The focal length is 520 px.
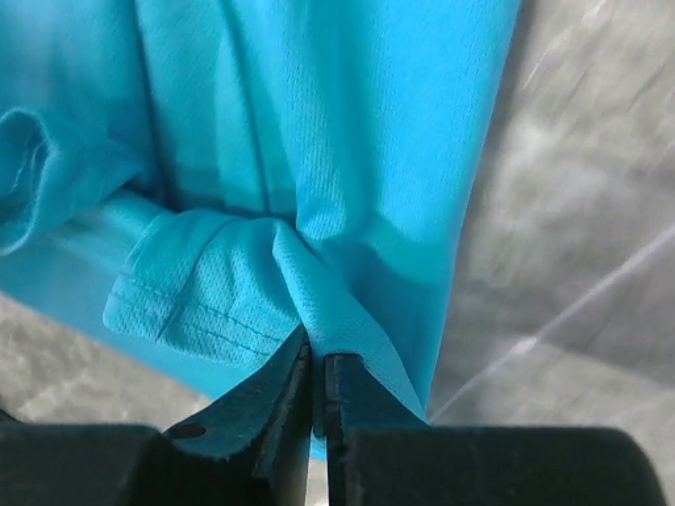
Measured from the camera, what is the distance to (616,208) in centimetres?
12.3

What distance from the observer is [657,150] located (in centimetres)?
11.4

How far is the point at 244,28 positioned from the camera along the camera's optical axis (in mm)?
141

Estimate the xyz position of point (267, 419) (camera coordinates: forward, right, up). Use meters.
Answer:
(0.078, -0.011, -0.026)

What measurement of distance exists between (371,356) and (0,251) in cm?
14.6

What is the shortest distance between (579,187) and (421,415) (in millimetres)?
82

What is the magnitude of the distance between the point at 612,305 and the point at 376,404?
0.272 feet

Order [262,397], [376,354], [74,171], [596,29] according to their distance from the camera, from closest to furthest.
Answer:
[262,397]
[596,29]
[376,354]
[74,171]

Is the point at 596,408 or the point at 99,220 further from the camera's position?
the point at 99,220

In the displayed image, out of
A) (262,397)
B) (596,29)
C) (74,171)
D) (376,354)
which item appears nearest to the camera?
(262,397)

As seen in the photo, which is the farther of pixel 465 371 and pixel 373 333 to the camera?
pixel 465 371

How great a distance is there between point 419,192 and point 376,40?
0.039 meters

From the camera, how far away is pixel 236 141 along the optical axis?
0.156 metres

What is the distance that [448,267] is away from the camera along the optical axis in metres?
0.143

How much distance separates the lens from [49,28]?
17.4 cm

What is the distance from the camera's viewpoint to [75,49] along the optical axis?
0.171 m

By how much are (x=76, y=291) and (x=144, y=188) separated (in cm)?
5.4

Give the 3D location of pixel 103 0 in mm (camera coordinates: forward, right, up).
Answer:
(157, -71, 76)

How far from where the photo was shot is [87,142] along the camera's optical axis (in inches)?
6.55

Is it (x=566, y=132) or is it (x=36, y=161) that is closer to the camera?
(x=566, y=132)

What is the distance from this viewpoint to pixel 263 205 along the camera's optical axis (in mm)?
162

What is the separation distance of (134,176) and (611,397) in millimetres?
165

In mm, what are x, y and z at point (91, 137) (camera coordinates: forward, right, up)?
(169, -80, 38)
